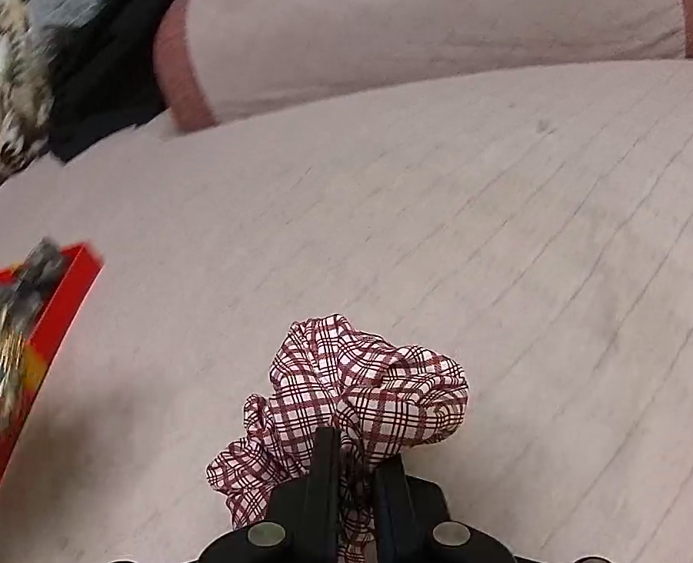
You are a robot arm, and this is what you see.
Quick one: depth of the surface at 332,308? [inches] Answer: 11.1 in
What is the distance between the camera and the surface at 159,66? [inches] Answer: 24.1 in
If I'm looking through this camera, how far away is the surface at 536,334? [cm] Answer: 22.4 cm
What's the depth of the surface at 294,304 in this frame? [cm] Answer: 29.4 cm
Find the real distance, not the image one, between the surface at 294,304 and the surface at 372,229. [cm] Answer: 7.7 cm
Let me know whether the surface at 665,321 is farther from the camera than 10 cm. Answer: Yes
